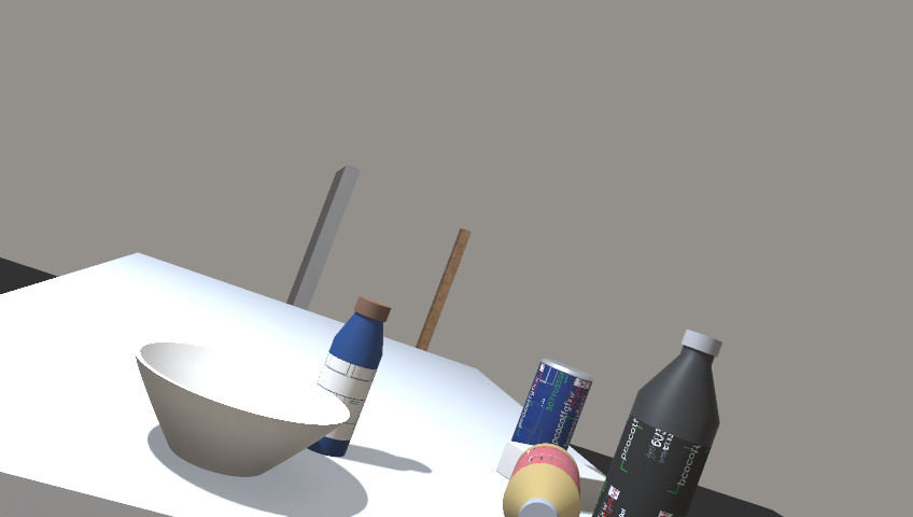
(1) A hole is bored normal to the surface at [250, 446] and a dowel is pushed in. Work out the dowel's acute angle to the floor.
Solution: 37°
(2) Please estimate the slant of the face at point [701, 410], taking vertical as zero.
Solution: 27°
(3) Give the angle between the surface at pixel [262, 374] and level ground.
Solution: 57°
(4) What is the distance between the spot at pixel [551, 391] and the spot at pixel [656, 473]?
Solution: 283 mm
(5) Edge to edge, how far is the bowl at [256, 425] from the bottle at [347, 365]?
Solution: 23 mm
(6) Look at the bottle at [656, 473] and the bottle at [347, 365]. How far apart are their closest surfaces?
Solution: 212 mm
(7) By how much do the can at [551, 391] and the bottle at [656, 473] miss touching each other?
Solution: 212 mm
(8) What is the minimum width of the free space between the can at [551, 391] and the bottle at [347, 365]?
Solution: 276 mm
